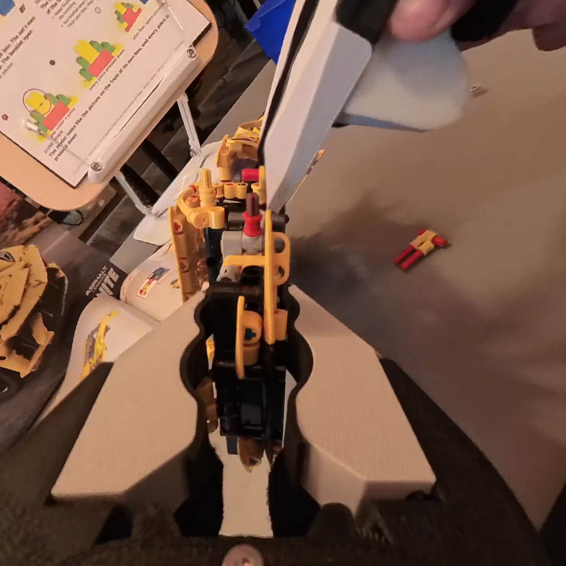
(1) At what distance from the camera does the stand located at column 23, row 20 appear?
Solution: 42.0 cm from the camera.
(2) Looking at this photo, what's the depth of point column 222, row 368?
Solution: I'd say 10.9 cm.
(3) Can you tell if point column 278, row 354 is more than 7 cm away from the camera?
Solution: yes
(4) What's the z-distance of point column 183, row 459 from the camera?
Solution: 6.4 cm from the camera.
